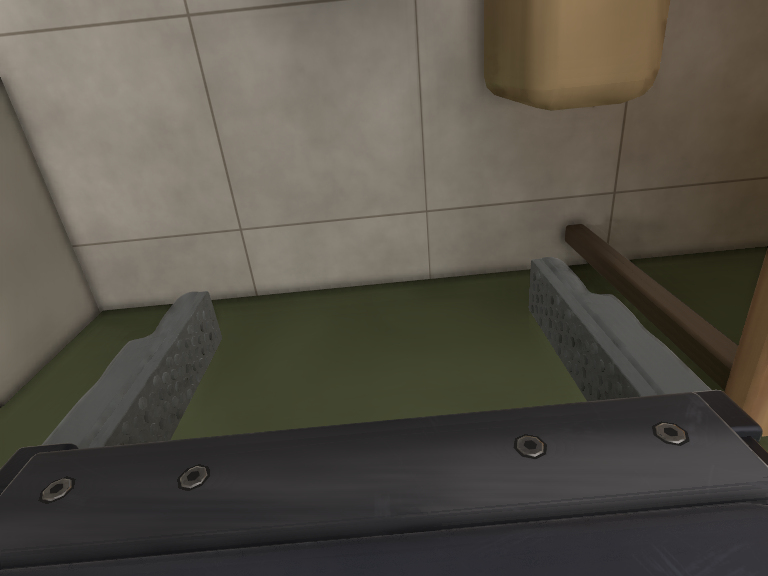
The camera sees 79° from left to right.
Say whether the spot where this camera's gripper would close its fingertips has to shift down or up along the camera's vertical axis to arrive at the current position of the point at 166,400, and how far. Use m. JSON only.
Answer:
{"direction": "down", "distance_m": 0.026}

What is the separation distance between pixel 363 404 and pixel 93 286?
91.9cm

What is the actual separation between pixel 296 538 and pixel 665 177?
1412 millimetres

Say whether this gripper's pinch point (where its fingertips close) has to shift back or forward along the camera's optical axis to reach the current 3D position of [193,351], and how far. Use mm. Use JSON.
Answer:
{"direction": "back", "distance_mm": 22}

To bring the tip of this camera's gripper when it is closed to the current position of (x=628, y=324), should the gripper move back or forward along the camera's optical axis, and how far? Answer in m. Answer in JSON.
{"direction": "back", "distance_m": 0.047}

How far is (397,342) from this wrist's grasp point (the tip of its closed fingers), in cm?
89.3

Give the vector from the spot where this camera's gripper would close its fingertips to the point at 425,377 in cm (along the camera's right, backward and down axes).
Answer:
(8.7, -76.3, 17.5)

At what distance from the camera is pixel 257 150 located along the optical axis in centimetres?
115.1

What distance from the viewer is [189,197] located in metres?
1.199

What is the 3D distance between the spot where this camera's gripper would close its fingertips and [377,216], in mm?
1091

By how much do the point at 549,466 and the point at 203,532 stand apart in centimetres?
4.8

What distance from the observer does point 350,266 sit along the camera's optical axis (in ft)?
4.264

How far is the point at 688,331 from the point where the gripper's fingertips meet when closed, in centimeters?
80.5

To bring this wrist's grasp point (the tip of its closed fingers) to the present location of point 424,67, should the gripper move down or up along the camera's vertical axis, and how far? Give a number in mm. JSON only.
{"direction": "up", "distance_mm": 519}

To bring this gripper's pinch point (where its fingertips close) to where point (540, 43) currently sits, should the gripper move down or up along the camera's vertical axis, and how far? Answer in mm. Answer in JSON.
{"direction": "up", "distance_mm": 386}

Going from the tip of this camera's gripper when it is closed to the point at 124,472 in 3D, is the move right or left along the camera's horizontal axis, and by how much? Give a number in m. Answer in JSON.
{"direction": "left", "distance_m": 0.036}

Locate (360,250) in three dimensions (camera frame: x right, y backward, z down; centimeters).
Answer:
(-6.5, -127.9, -10.4)

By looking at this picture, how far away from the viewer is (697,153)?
1.187m

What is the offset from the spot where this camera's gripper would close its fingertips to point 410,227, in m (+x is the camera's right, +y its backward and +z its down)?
(0.076, -1.090, -0.168)

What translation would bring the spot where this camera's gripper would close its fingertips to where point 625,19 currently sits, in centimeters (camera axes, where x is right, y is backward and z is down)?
(36.8, -53.2, -40.8)
